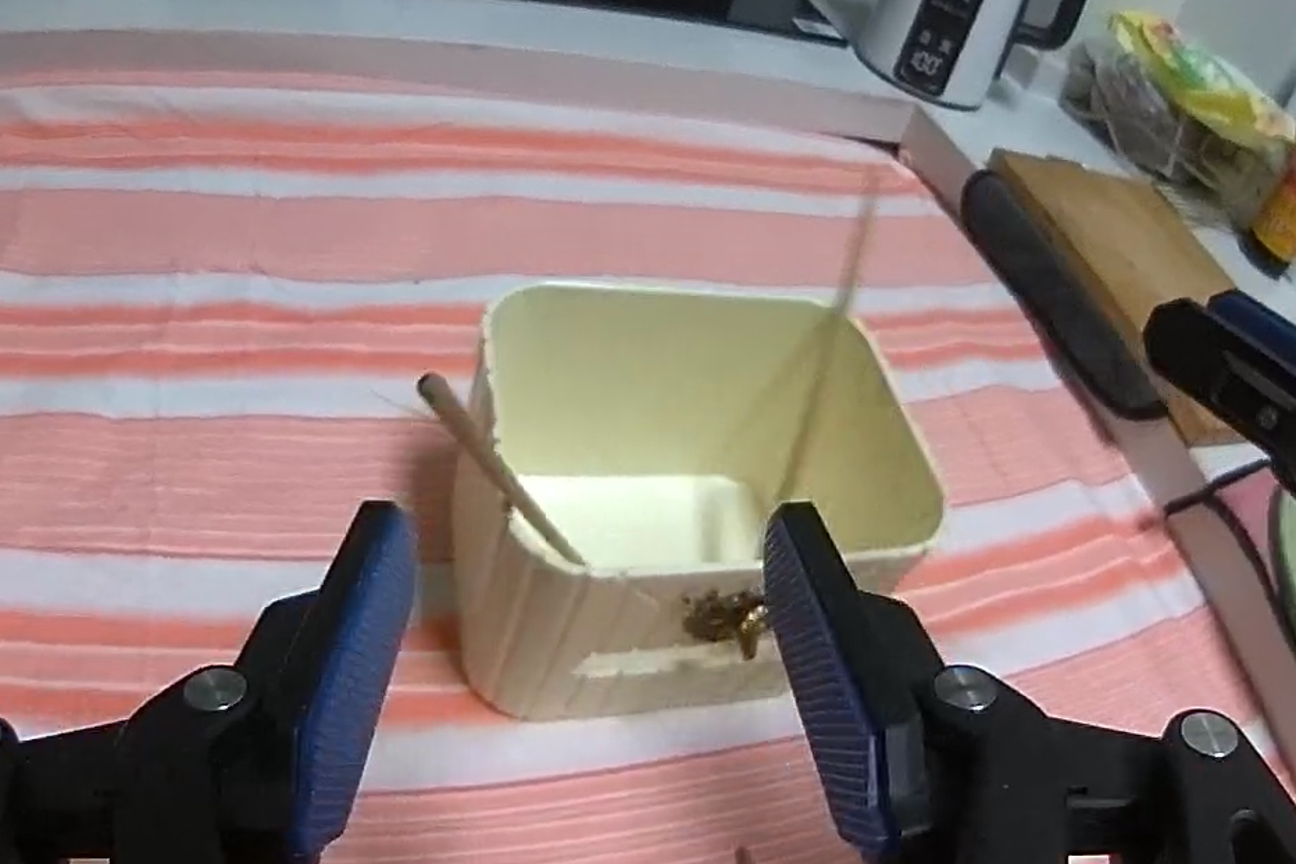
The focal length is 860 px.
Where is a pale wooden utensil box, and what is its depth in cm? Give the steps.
Location: (648, 416)
Endpoints: (698, 292), (698, 702)
Apparent span = 702 - 292 = 410 px
Real span ~ 16.7 cm
Depth = focal length * real span / apparent span = 860 * 16.7 / 410 = 35.0 cm
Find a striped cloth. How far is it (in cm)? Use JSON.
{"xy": [77, 396], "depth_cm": 37.9}
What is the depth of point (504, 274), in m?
0.519
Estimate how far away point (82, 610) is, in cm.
30.0
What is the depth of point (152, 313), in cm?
43.1
